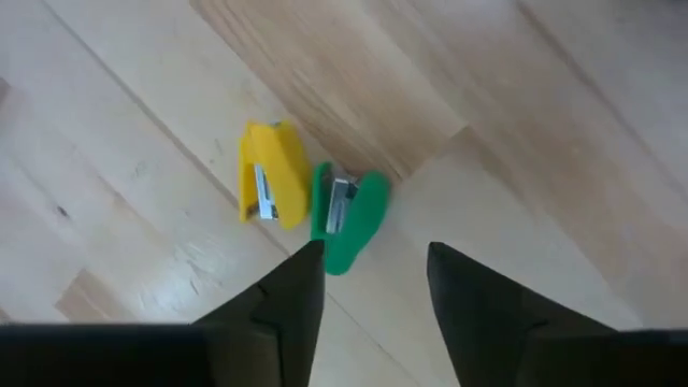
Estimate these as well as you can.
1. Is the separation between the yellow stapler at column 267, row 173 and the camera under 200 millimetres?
Yep
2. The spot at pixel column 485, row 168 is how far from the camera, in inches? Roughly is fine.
Roughly 5 inches.
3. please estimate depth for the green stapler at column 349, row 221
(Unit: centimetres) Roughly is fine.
Approximately 12 centimetres.
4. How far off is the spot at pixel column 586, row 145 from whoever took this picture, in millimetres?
Somewhere near 111 millimetres.
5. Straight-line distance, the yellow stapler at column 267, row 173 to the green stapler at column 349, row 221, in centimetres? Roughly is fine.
approx 3 centimetres
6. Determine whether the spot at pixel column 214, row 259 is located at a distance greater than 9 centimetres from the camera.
Yep
